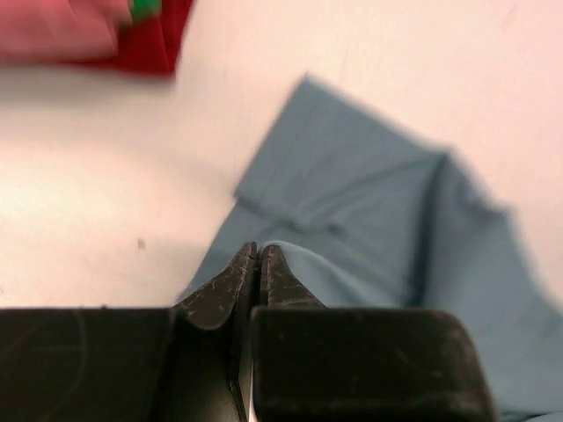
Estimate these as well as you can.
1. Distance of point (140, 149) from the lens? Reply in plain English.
Close to 31.0 cm.
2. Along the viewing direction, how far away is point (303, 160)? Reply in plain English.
Roughly 31.9 cm.
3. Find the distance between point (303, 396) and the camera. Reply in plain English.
Estimated at 3.0 cm.
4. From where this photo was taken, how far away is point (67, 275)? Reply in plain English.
Estimated at 29.3 cm.
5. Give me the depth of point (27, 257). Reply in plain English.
Depth: 29.3 cm.
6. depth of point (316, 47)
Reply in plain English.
Around 33.4 cm.
